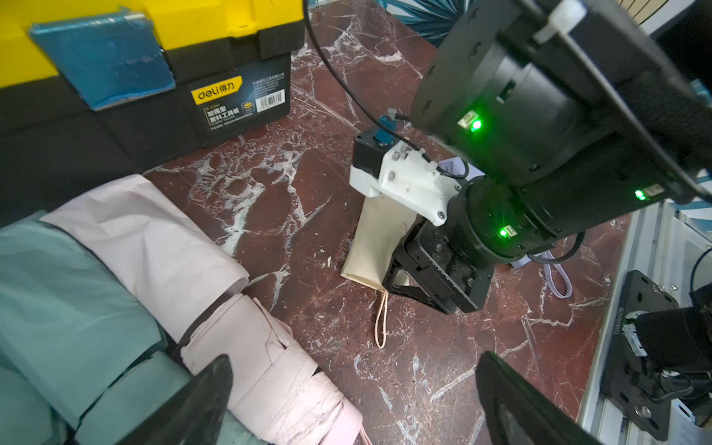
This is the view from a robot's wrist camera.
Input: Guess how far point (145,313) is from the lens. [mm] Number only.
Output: 218
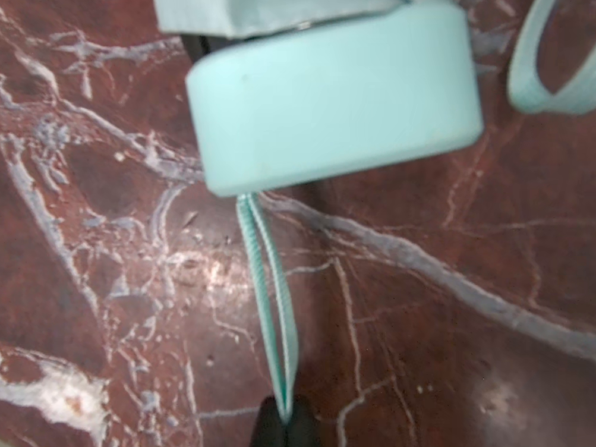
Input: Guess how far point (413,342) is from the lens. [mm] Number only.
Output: 100
